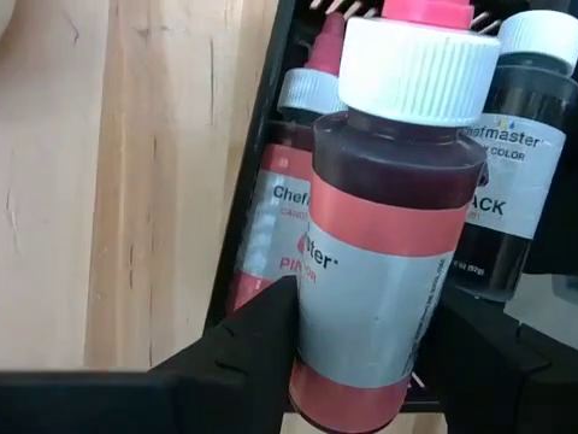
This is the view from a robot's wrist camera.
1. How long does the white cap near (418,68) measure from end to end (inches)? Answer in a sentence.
Lengthwise, the white cap near (418,68) comes in at around 1.0 in.
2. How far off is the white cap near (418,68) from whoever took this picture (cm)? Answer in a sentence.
Seen from the camera, the white cap near (418,68) lies at a depth of 6.0 cm.
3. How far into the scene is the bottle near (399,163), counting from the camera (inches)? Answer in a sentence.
The estimated depth of the bottle near (399,163) from the camera is 2.5 in.
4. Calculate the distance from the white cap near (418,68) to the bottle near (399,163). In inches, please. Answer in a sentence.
The estimated distance from the bottle near (399,163) to the white cap near (418,68) is 0.6 in.
